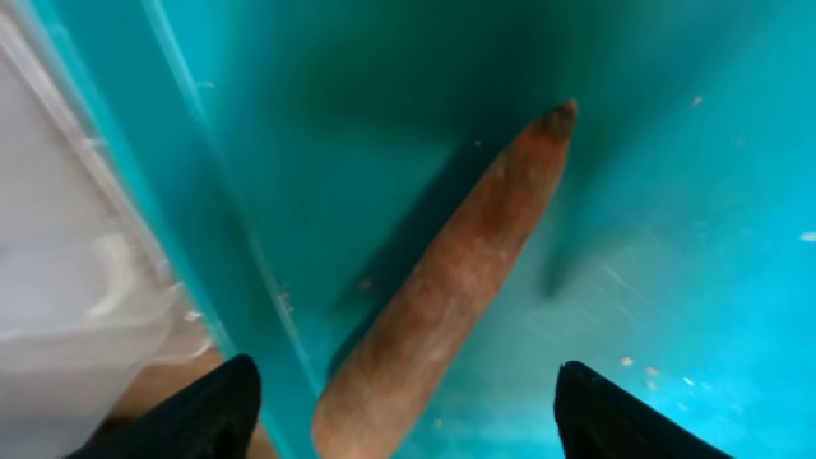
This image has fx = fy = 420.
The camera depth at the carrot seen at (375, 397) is 102mm.
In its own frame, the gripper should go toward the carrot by 7mm to the left and 10mm down.
